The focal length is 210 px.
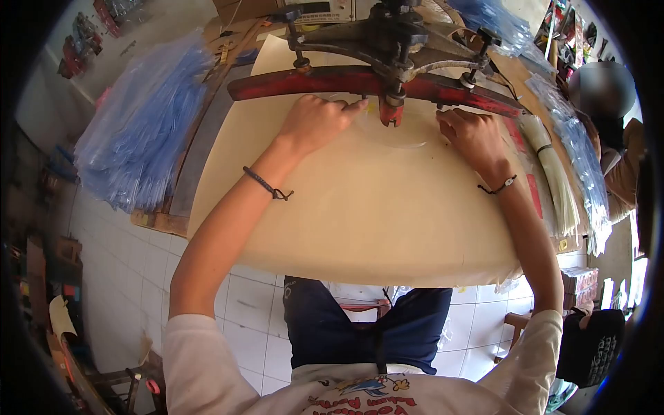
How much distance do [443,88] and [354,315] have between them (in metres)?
1.079

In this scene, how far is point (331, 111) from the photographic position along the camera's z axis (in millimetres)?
250

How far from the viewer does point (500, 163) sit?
22.8 cm

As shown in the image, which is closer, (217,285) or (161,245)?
(217,285)

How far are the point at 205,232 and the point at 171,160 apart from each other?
0.200m

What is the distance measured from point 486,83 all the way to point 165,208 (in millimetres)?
764

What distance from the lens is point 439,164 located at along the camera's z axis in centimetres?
28.4

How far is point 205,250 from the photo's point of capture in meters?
0.220

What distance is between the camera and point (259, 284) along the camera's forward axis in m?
1.073

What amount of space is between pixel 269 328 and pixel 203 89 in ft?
3.691

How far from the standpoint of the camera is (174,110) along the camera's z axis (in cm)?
30.5

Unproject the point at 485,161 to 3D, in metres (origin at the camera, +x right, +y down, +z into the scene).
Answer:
(0.224, -0.060, 0.235)

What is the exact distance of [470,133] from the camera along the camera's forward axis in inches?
8.76

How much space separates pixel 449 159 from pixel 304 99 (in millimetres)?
232

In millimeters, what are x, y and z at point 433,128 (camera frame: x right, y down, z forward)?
(177, -126, 308)

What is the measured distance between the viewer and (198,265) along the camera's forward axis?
21.0cm

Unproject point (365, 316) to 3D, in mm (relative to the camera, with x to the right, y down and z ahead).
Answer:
(206, 618, 1036)

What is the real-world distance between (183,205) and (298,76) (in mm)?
282

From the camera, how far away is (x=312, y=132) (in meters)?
0.267
